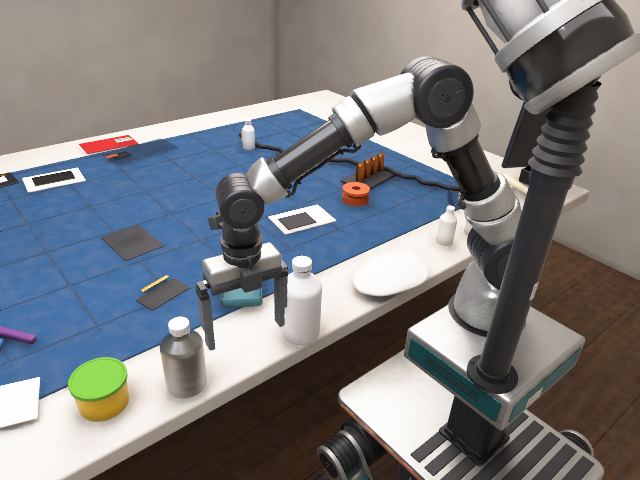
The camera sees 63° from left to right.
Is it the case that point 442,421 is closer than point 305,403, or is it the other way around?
point 442,421

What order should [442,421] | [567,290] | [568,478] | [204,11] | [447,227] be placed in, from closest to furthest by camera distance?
[568,478] < [442,421] < [447,227] < [567,290] < [204,11]

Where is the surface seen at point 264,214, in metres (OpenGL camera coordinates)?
(-0.194, 0.089, -1.827)

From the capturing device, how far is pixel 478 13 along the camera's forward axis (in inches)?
122.53

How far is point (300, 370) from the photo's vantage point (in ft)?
7.257

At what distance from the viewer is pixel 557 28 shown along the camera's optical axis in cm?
59.9

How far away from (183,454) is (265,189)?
140.4 centimetres

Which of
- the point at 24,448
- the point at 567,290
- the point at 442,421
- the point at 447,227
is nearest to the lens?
the point at 24,448

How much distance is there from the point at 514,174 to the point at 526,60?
1.685 metres

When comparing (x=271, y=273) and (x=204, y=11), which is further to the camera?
(x=204, y=11)

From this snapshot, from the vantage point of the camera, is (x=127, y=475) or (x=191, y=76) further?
(x=191, y=76)

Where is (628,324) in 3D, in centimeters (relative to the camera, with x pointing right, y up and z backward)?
(150.5, -41.2, -255.4)

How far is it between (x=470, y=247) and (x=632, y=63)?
215.8 centimetres

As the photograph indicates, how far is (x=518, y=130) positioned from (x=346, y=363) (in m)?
1.171

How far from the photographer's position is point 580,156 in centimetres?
70.0

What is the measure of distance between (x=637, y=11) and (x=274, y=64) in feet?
10.095

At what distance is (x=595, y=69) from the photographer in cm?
59.5

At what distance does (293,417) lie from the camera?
6.581ft

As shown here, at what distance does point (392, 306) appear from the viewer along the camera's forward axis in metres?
1.488

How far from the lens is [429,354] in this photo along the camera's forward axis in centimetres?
101.5

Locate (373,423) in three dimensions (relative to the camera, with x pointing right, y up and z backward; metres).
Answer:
(0.130, -0.445, -1.270)

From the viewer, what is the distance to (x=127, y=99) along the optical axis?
4.089 metres

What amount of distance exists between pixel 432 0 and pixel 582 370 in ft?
7.799
